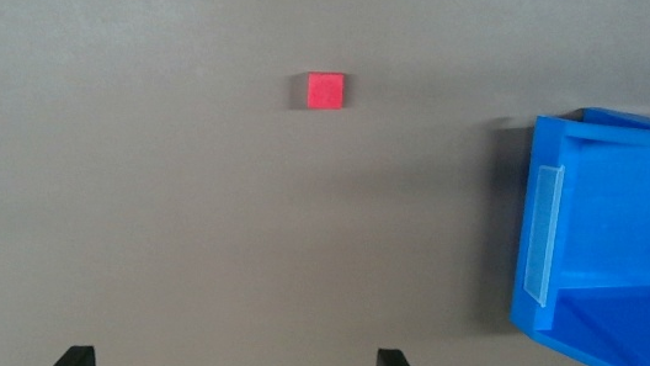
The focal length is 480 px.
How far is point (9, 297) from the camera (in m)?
0.611
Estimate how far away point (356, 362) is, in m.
0.622
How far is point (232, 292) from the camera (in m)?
0.597
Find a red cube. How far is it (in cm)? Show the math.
Location: (325, 85)
Opposite edges: (308, 89), (343, 91)
Size in the image = √((343 − 308)² + (91 − 89)²) = 35 px
Real size ≈ 3.6 cm
Depth = focal length × real size ÷ size in the image = 480 × 3.6 ÷ 35 = 49.4 cm
